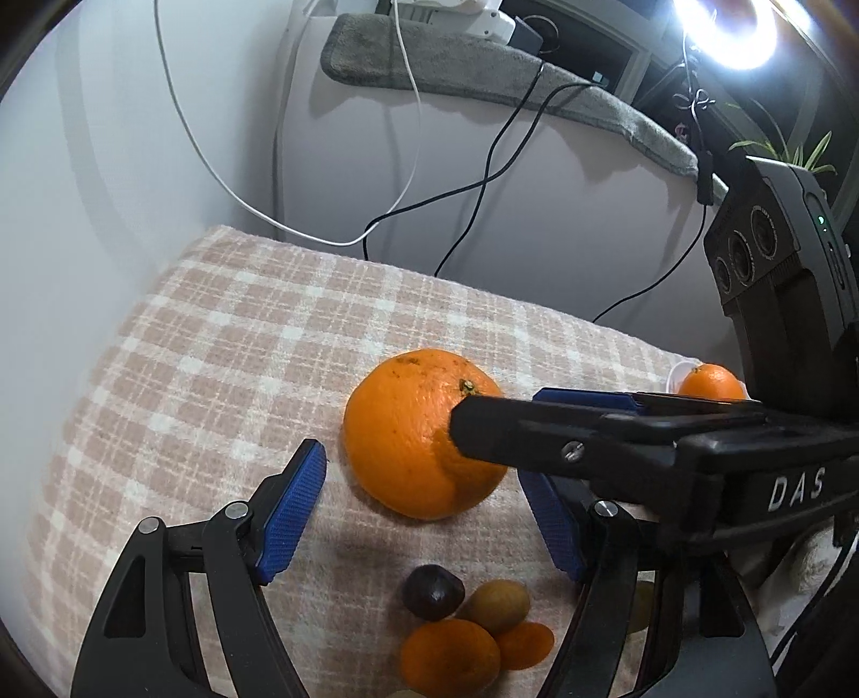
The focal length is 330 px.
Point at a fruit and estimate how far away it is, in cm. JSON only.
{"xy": [403, 456], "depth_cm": 11.0}
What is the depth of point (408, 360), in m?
0.13
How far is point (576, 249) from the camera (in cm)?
38.3
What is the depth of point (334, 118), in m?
0.28
